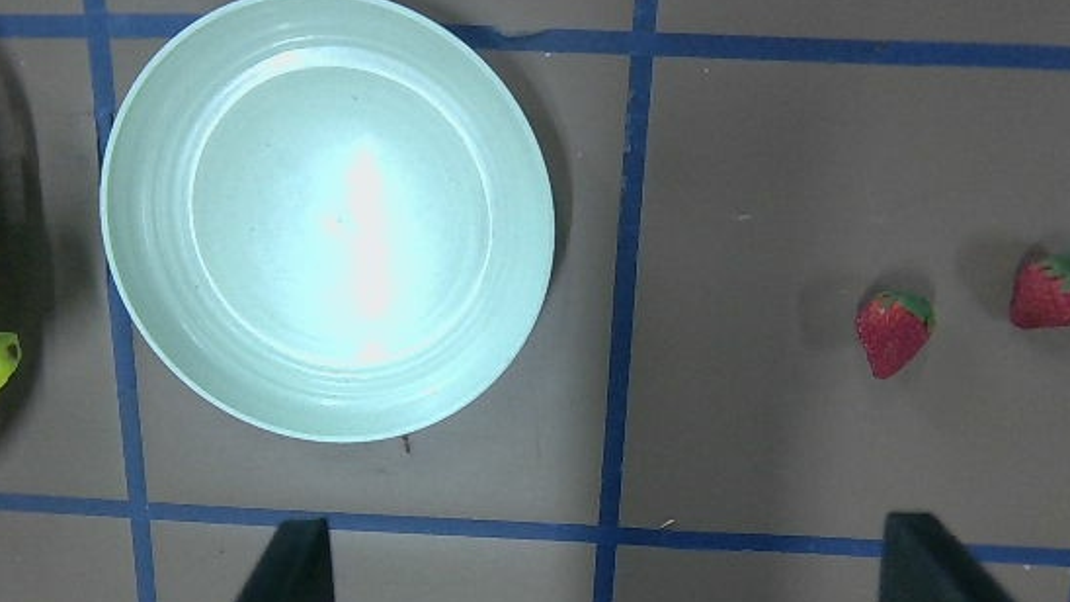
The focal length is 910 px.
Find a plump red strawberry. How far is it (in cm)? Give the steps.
Pixel: (895, 321)
Opposite edges: (867, 351), (921, 297)
Span in pixels = √((921 − 867)² + (351 − 297)²) = 76 px
Physical span ≈ 3.3 cm
Distance = focal length × physical span / span in pixels = 910 × 3.3 / 76 = 39.5 cm
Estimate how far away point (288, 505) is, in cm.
46.2
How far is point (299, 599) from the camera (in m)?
0.124
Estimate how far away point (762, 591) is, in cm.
46.6
